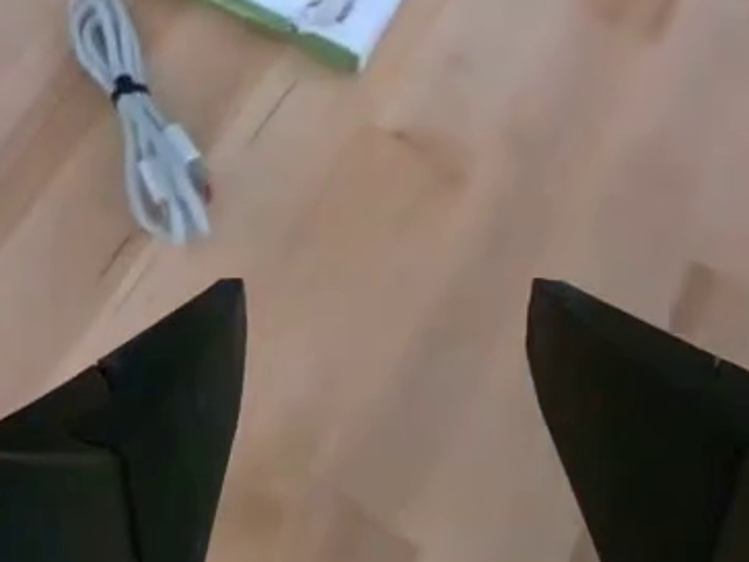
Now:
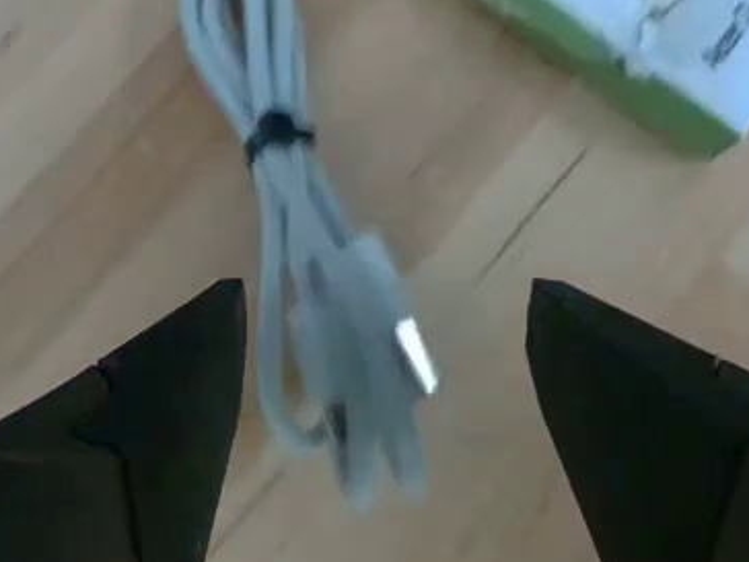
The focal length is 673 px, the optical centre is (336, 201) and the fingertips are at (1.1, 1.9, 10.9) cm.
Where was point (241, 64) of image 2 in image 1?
[106, 61]
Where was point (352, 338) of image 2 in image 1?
[168, 166]
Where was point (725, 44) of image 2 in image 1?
[345, 12]
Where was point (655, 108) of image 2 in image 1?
[318, 49]
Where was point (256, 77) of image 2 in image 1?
[113, 64]
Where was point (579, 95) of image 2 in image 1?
[292, 54]
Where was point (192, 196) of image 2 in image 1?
[90, 132]
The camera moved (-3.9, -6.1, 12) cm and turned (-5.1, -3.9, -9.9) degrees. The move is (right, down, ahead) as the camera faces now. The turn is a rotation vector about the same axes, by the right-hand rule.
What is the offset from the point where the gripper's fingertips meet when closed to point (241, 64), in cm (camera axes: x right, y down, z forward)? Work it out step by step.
Match in image 1: (106, 61)
Lens distortion: small
Corrected for the turn = (106, 61) rotated by (5.1, 3.9, 9.9) degrees = (183, -33)
Shift in y = -33 - 64 = -97 px
Pixels from centre = -33 - 201 = -234 px
Depth = (focal length · move down - pixels from centre · move ahead) / shift = (673 · (-6.1) - (-234) · 12) / (-97) = (-4105.3 - (-2808)) / (-97) = -1297.3 / (-97) = 13.4 cm
Right of the camera = (x - centre x) · depth / focal length = (241 - 336) · 13.4 / 673 = -1.9 cm
Down from the camera = (y - centre y) · depth / focal length = (64 - 201) · 13.4 / 673 = -2.7 cm
Offset = (right, down, depth) - fingertips = (-1.9, -2.7, 13.4) - (1.1, 1.9, 10.9) = (-3.0, -4.6, 2.5) cm
Between the fingers? no
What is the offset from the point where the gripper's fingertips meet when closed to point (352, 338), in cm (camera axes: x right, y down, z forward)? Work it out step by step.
Match in image 1: (168, 166)
Lens distortion: small
Corrected for the turn = (168, 166) rotated by (5.1, 3.9, 9.9) degrees = (228, 82)
Shift in y = 82 - 338 = -256 px
Pixels from centre = 82 - 201 = -119 px
Depth = (focal length · move down - pixels from centre · move ahead) / shift = (673 · (-6.1) - (-119) · 12) / (-256) = (-4105.3 - (-1428)) / (-256) = -2677.3 / (-256) = 10.5 cm
Right of the camera = (x - centre x) · depth / focal length = (352 - 336) · 10.5 / 673 = 0.2 cm
Down from the camera = (y - centre y) · depth / focal length = (338 - 201) · 10.5 / 673 = 2.1 cm
Offset = (right, down, depth) - fingertips = (0.2, 2.1, 10.5) - (1.1, 1.9, 10.9) = (-0.9, 0.2, -0.4) cm
Between the fingers? yes
